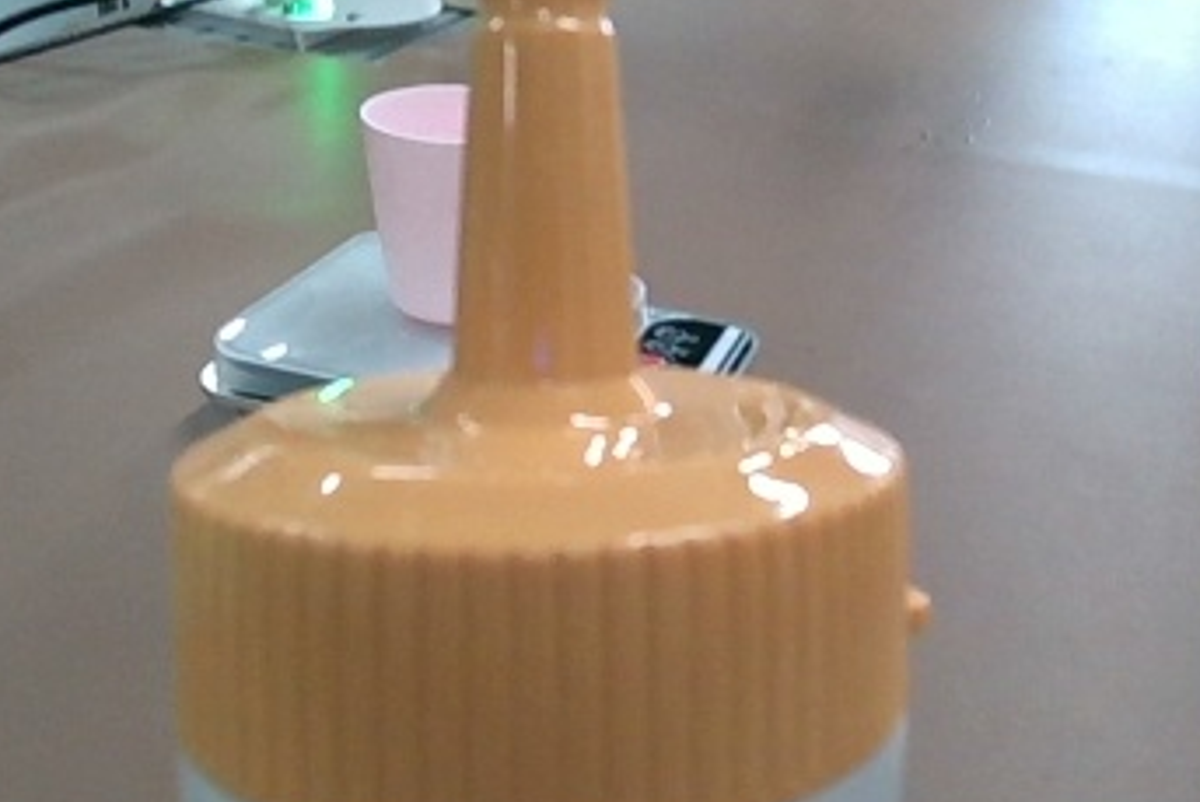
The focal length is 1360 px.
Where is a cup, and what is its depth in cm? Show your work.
Position in the image: (414, 124)
Opposite edges: (414, 89), (414, 316)
Apparent size = 316 - 89 = 227 px
Real size ~ 9.5 cm
Distance = focal length * real size / apparent size = 1360 * 9.5 / 227 = 56.9 cm
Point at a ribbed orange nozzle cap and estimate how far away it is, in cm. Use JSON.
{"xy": [554, 597], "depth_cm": 7.9}
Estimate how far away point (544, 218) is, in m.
0.097
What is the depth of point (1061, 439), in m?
0.581
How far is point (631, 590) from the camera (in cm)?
8.0
